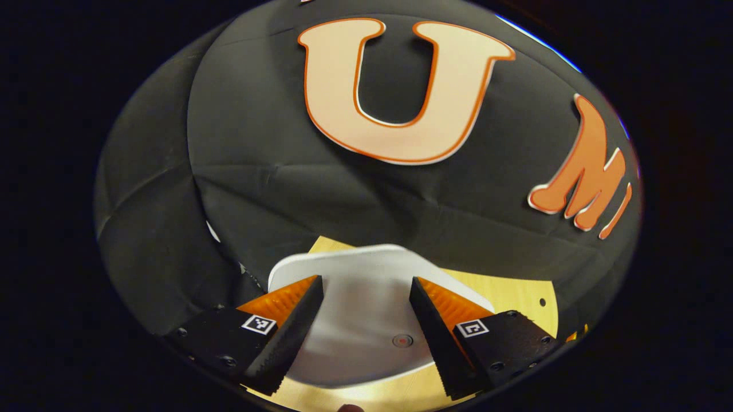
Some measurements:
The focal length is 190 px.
Hey, which is nearer the camera, point 408,111 or point 265,131?
a) point 265,131 b) point 408,111
Answer: b
How far is point 317,162 from where the picture was taken?
a) 725 mm b) 336 mm
Answer: b
Does point 391,166 appear deeper in the image than point 448,235?
a) Yes b) No
Answer: b
What's the camera's distance to point 451,266?
a) 331 mm b) 208 mm c) 838 mm d) 527 mm
Answer: d
